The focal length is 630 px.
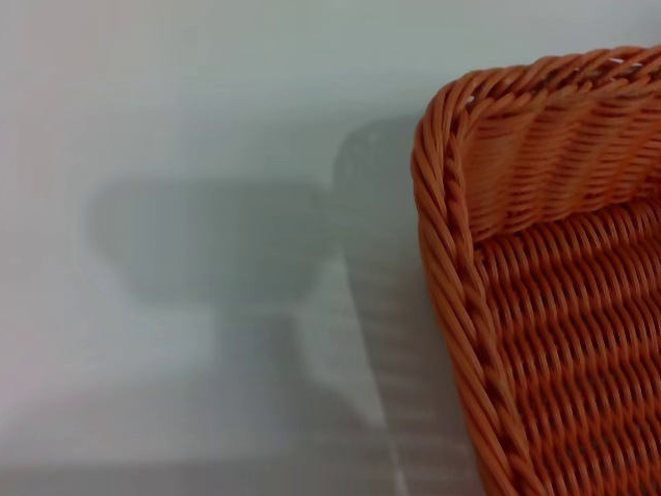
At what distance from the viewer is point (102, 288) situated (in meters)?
0.271

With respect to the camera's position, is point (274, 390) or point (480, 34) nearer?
point (274, 390)

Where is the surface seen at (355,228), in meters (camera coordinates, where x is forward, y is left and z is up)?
(0.310, -0.012, 0.010)

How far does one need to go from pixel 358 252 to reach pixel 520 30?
7.12 inches

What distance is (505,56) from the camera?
372 mm

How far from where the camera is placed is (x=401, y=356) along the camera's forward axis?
290 mm

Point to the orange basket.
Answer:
(455, 207)

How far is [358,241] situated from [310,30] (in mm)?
125

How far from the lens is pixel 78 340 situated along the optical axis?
262 millimetres

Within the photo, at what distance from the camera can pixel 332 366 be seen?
0.922ft

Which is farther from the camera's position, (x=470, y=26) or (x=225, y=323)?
(x=470, y=26)

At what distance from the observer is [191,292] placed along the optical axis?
0.279 meters

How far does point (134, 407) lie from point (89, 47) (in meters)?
0.176

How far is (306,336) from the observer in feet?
0.929

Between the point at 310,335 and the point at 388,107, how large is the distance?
0.135 metres

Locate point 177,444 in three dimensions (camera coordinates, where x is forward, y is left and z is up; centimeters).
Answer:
(25.7, 6.2, -8.0)

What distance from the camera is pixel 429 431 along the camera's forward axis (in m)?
0.282

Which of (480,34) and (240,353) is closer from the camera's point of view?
(240,353)
